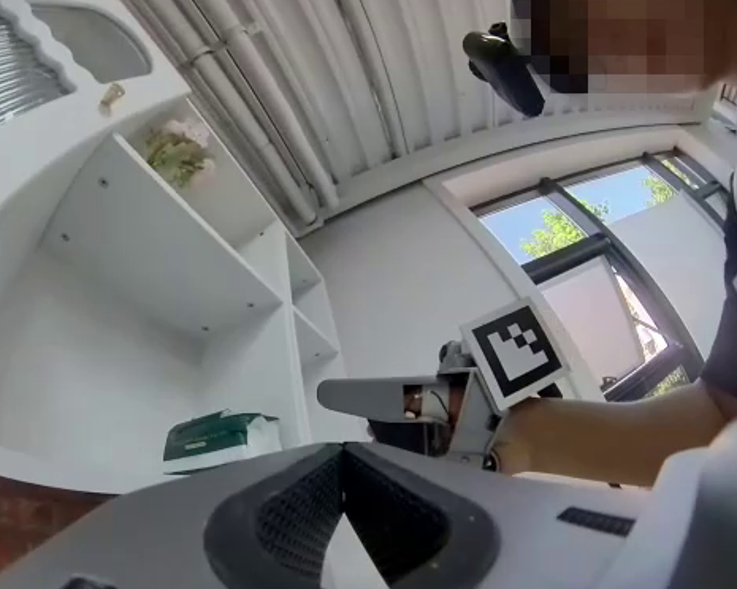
Estimate depth: point x=156, y=182.
A: 8.9 inches B: 2.7 inches C: 4.9 inches D: 1.5 inches
A

State how much farther from the camera point x=229, y=436 is than point x=378, y=471.
A: 4.0 inches B: 5.9 inches C: 1.8 inches D: 2.7 inches
B

At what distance from the camera does the white shelf at pixel x=152, y=255 appear?
A: 72.3 inches B: 39.2 inches C: 11.5 inches D: 21.2 inches
C

How far does point x=455, y=285 lie from the point of view of this shot?
A: 46.0 inches B: 22.6 inches
A

Would you say point x=450, y=349 is behind point x=438, y=113, depth-wise, from the camera's view?
A: No B: Yes
A

